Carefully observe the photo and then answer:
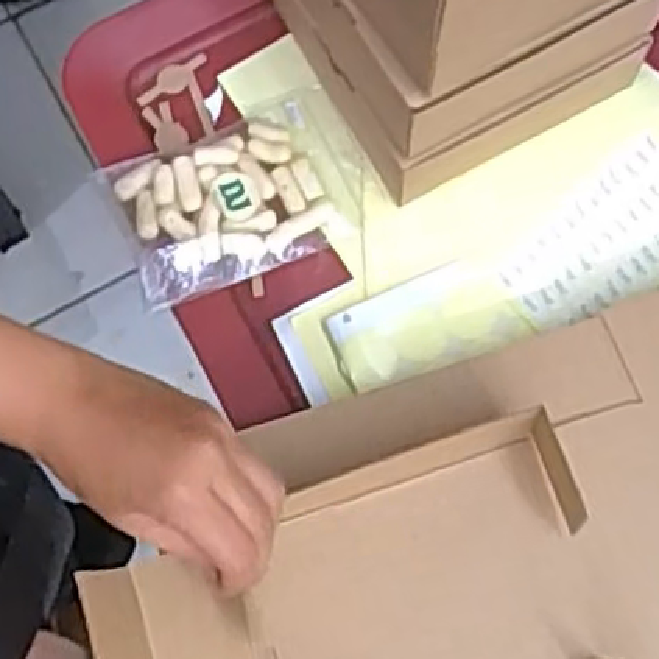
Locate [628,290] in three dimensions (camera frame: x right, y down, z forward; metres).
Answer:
(0.165, -0.023, 0.564)

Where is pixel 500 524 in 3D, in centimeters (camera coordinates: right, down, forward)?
(8.4, 9.3, 51.6)

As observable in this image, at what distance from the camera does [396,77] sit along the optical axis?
0.48 metres

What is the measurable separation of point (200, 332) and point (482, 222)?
0.17 meters

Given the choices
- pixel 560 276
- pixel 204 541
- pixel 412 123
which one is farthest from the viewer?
pixel 560 276

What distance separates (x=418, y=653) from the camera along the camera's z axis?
1.658 feet

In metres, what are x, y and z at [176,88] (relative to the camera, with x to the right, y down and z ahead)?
(-0.095, -0.150, 0.615)

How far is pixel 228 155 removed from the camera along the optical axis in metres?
0.58

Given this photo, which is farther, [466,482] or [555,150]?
[555,150]

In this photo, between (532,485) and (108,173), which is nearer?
(532,485)

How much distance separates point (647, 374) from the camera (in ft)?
1.74

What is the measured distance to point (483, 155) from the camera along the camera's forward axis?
1.860ft

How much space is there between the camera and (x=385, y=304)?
56.4 cm

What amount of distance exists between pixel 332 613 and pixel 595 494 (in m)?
0.14

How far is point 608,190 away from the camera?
1.903 ft

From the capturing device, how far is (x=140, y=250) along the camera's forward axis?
0.56 meters

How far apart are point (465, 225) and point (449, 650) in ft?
0.73

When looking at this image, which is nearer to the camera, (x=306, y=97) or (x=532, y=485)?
(x=532, y=485)

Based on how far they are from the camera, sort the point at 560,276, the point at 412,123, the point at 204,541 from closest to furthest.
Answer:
the point at 204,541, the point at 412,123, the point at 560,276

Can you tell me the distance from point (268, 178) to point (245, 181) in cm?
1.6

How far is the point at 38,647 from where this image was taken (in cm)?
38.5

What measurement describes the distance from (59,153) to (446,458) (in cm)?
102.1

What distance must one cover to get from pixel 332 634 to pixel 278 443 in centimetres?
9.3
